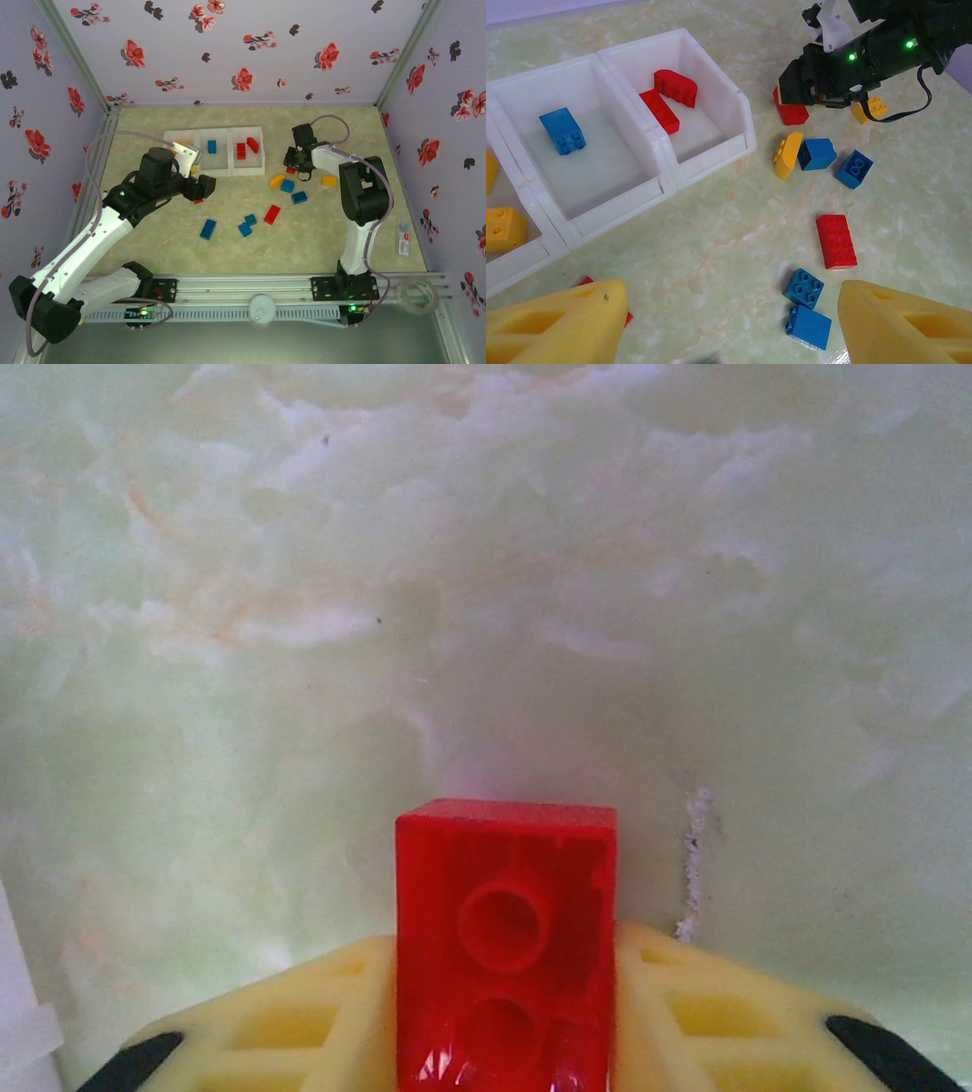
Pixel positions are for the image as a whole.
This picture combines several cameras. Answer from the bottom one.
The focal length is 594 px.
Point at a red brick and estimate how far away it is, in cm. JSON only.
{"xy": [506, 895], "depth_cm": 8.3}
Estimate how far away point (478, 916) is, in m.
0.083
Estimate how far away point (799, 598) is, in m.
0.094
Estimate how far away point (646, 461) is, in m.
0.100
